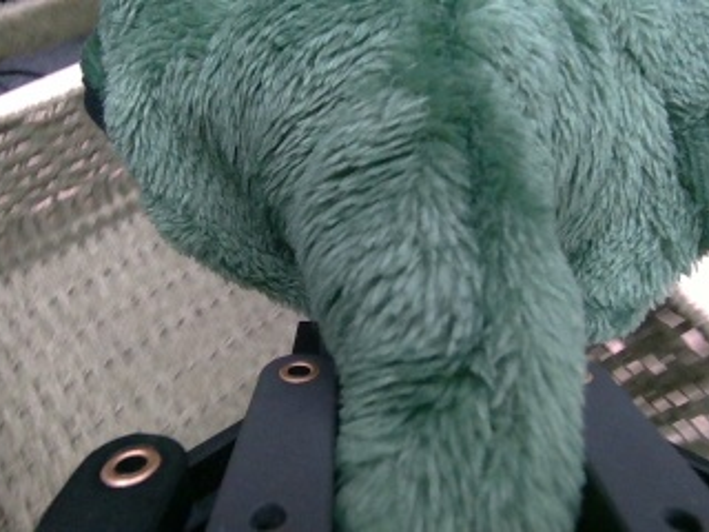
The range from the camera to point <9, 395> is 25.0 centimeters.
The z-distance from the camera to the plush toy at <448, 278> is 6.3 centimeters.
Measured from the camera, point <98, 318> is 27.1 centimeters away.
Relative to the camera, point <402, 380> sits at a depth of 6.3 centimeters.
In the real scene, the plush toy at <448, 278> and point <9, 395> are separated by 27.5 centimeters, point to point.
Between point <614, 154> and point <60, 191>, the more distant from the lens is point <60, 191>.
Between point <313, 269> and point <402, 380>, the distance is 2.1 centimeters.
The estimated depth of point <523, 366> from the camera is 6.1 centimeters.
